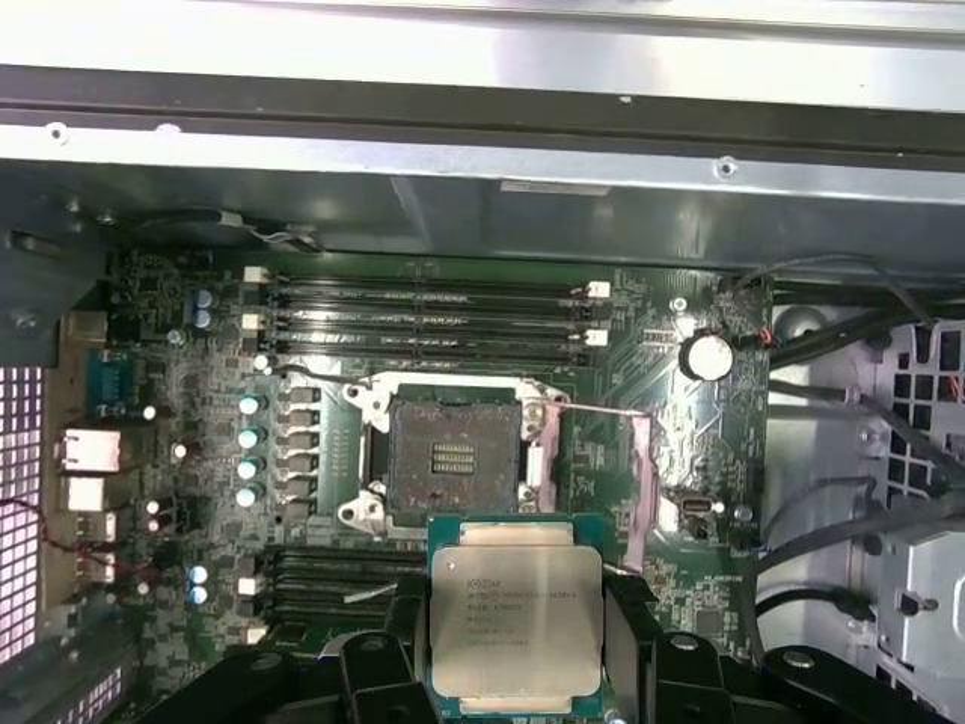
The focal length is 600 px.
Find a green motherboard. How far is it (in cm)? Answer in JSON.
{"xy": [183, 454], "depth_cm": 26.4}
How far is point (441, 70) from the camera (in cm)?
29.3
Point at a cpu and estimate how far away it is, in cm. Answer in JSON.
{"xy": [516, 625], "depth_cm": 15.0}
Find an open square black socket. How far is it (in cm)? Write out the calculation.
Location: (454, 460)
Opposite edges: (390, 456), (519, 461)
Apparent span = √((519 − 390)² + (461 − 456)²) = 129 px
True span ≈ 5.9 cm
Distance from the camera = focal length × true span / apparent span = 600 × 5.9 / 129 = 27.4 cm
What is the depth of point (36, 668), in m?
0.234
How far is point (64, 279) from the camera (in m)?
0.210
